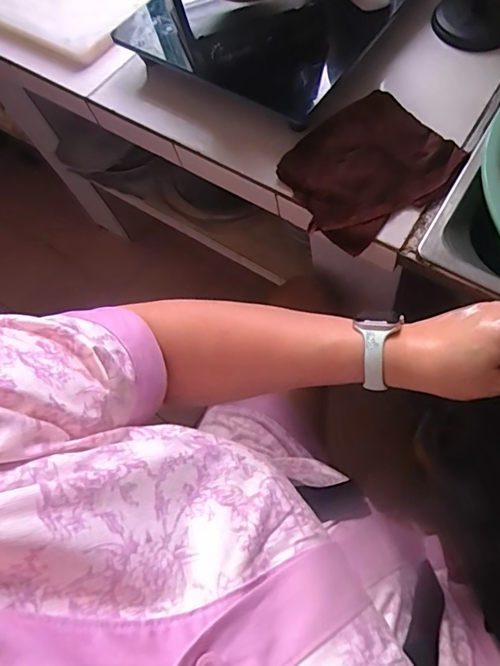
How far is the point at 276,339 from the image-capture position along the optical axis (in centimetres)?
39.2

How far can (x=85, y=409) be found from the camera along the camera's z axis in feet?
1.03

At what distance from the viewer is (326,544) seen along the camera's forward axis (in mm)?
311

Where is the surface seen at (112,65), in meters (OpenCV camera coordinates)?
(-0.188, -0.371, 0.630)

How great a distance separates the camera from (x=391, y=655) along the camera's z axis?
277 millimetres

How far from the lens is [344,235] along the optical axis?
476mm

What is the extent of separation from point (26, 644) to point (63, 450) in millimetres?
95

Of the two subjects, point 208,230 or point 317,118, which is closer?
point 317,118

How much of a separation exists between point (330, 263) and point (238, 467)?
0.45 m

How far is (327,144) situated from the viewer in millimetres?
497

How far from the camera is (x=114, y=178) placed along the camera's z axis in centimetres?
100.6

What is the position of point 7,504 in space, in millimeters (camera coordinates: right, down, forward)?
(-99, 68, 231)

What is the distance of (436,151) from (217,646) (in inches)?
18.28

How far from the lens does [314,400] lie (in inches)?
29.43

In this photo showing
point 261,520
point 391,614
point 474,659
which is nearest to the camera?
point 261,520

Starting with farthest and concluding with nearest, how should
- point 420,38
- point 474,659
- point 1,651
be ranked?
point 420,38
point 474,659
point 1,651

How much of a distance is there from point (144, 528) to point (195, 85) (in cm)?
48.7

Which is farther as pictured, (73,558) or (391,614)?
(391,614)

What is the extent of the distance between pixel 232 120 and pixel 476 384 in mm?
416

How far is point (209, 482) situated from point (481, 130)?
0.47 meters

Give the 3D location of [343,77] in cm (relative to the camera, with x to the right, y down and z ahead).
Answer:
(10.5, -29.0, 48.9)

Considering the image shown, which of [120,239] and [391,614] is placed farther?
[120,239]

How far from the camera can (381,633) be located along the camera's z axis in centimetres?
28.7
